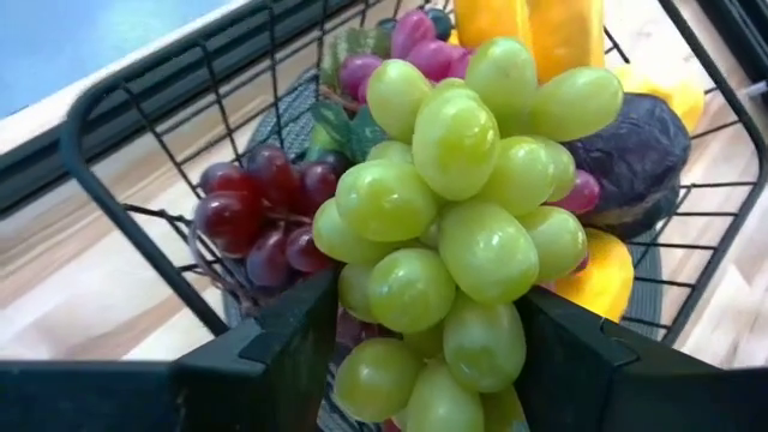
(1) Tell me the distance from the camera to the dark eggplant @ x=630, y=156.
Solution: 151 mm.
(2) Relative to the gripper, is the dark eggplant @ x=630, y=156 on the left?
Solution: No.
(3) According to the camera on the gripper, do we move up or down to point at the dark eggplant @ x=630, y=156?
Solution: Up.
